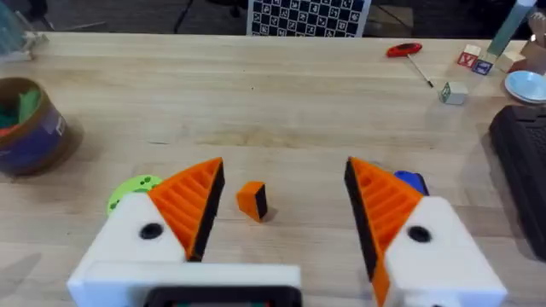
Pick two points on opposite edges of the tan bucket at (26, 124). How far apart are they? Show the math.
True size: about 14.5 cm
Edge pixels: (37, 83), (37, 173)
Size in pixels = 173 - 83 = 90 px
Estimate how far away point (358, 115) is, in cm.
56.7
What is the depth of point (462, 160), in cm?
50.5
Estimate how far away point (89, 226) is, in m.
0.45
